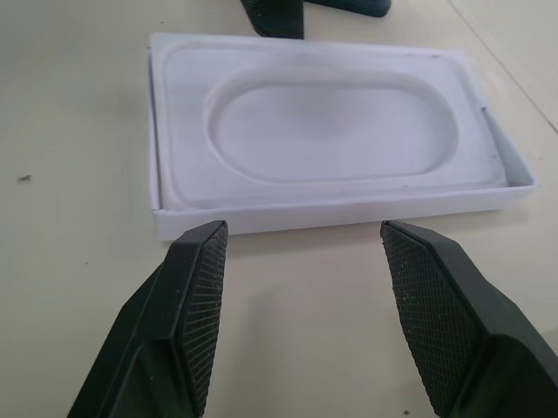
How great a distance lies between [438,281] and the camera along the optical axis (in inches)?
2.67

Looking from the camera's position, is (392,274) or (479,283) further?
(392,274)

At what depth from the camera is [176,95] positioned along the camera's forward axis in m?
0.159

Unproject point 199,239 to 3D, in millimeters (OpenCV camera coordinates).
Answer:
(-17, 7, 77)

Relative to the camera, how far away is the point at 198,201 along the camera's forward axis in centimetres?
13.7

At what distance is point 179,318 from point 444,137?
182mm

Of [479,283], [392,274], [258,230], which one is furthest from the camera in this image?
[258,230]

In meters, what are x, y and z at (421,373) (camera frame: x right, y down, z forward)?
(0.033, 0.037, 0.076)

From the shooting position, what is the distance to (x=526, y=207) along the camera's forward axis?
7.78 inches

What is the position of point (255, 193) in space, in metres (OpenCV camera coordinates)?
(-0.008, -0.006, 0.143)

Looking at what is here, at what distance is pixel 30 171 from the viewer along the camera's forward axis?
154mm

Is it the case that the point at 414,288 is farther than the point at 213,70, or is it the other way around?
the point at 213,70

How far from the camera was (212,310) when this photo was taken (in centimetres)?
7.5

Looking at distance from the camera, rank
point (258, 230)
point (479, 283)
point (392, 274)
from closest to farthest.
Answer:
point (479, 283)
point (392, 274)
point (258, 230)

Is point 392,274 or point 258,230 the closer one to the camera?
point 392,274

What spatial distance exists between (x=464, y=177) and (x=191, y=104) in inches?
5.56

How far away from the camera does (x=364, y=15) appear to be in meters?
0.271

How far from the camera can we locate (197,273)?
2.67 inches

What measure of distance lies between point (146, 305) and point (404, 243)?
0.061 metres

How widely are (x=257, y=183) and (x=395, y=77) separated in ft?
0.381

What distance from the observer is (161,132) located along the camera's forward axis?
14.7 cm

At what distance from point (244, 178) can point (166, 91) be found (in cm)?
5.8

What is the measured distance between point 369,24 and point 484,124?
12.5 cm
